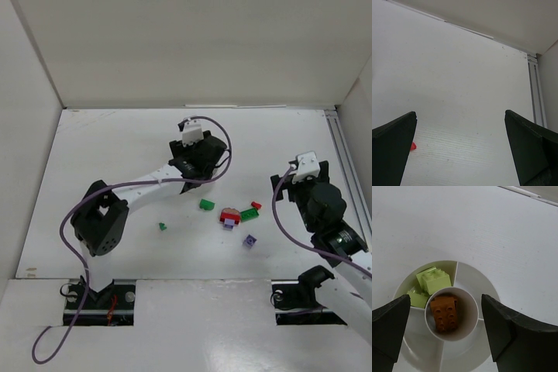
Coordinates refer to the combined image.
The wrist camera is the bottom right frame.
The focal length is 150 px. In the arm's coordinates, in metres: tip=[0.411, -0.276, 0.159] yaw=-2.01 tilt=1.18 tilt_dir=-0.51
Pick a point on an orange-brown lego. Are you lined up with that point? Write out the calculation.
Orange-brown lego: pixel (445, 312)
Going straight down, the gripper lands at: (439, 304)
Offset right in the image ≈ 0.010 m
Offset up in the image ≈ -0.009 m
Image right, in the arm's axes = (cos(yaw), sin(yaw)) = (cos(-2.01), sin(-2.01)) = (-0.425, -0.905)
Image up, in the arm's axes = (-sin(yaw), cos(yaw)) = (0.905, -0.425)
Move = offset right × image right + offset up × image up = 0.010 × (-0.425, -0.905) + (-0.009) × (0.905, -0.425) = (-0.012, -0.005) m
Goal = tip + move = (0.411, -0.276) + (-0.012, -0.005) = (0.399, -0.281) m
Distance to move = √((-0.012)² + (-0.005)²) = 0.013 m
Lined up (within 0.02 m)? 0.013 < 0.02, so yes
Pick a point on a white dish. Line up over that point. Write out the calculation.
White dish: pixel (469, 277)
Going straight down, the gripper lands at: (439, 304)
Offset right in the image ≈ 0.045 m
Offset up in the image ≈ 0.045 m
Image right, in the arm's axes = (cos(yaw), sin(yaw)) = (cos(-2.01), sin(-2.01)) = (-0.425, -0.905)
Image up, in the arm's axes = (-sin(yaw), cos(yaw)) = (0.905, -0.425)
Move = offset right × image right + offset up × image up = 0.045 × (-0.425, -0.905) + 0.045 × (0.905, -0.425) = (0.022, -0.060) m
Goal = tip + move = (0.411, -0.276) + (0.022, -0.060) = (0.433, -0.336) m
Distance to move = √(0.022² + (-0.060)²) = 0.064 m
Already lined up (within 0.02 m)? 0.064 ≥ 0.02, so no
